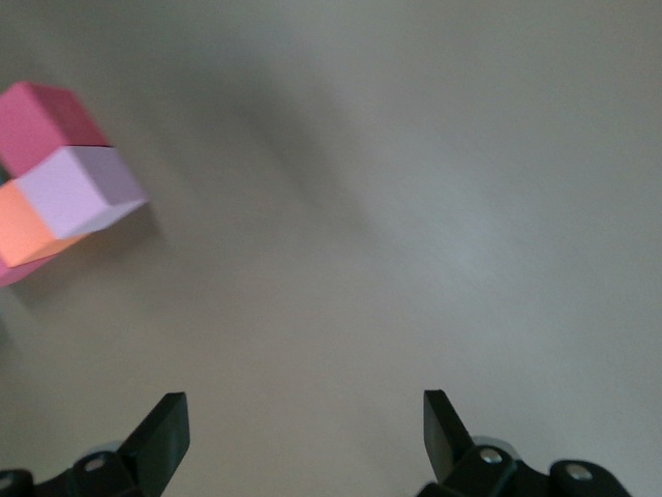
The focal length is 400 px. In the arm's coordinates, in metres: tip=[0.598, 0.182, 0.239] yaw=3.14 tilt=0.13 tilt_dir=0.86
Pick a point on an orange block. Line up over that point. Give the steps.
Orange block: at (28, 240)
Spot straight below the gripper: (340, 258)
Error right in the picture ≈ -0.274 m
Error up in the picture ≈ 0.029 m
Picture right, in the arm's axes = (cos(yaw), sin(yaw)) = (cos(3.14), sin(3.14)) = (-1.000, 0.002)
Picture up, in the arm's axes = (-sin(yaw), cos(yaw)) = (-0.002, -1.000)
Move = error right × picture right + error up × picture up = -0.274 × (-1.000, 0.002) + 0.029 × (-0.002, -1.000) = (0.274, -0.030) m
Goal = tip + move = (0.598, 0.182) + (0.274, -0.030) = (0.872, 0.152) m
Length of the move = √(0.274² + (-0.030)²) = 0.276 m
Already lined up (within 0.02 m)? 0.276 ≥ 0.02, so no
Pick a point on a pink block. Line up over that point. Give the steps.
Pink block: at (42, 118)
Spot straight below the gripper: (340, 258)
Error right in the picture ≈ -0.242 m
Error up in the picture ≈ 0.132 m
Picture right, in the arm's axes = (cos(yaw), sin(yaw)) = (cos(3.14), sin(3.14)) = (-1.000, 0.002)
Picture up, in the arm's axes = (-sin(yaw), cos(yaw)) = (-0.002, -1.000)
Move = error right × picture right + error up × picture up = -0.242 × (-1.000, 0.002) + 0.132 × (-0.002, -1.000) = (0.242, -0.132) m
Goal = tip + move = (0.598, 0.182) + (0.242, -0.132) = (0.840, 0.050) m
Length of the move = √(0.242² + (-0.132)²) = 0.276 m
Already lined up (within 0.02 m)? 0.276 ≥ 0.02, so no
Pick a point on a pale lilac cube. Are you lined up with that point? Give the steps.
Pale lilac cube: at (84, 188)
Spot straight below the gripper: (340, 258)
Error right in the picture ≈ -0.213 m
Error up in the picture ≈ 0.074 m
Picture right, in the arm's axes = (cos(yaw), sin(yaw)) = (cos(3.14), sin(3.14)) = (-1.000, 0.002)
Picture up, in the arm's axes = (-sin(yaw), cos(yaw)) = (-0.002, -1.000)
Move = error right × picture right + error up × picture up = -0.213 × (-1.000, 0.002) + 0.074 × (-0.002, -1.000) = (0.213, -0.074) m
Goal = tip + move = (0.598, 0.182) + (0.213, -0.074) = (0.811, 0.108) m
Length of the move = √(0.213² + (-0.074)²) = 0.225 m
Lined up (within 0.02 m)? 0.225 ≥ 0.02, so no
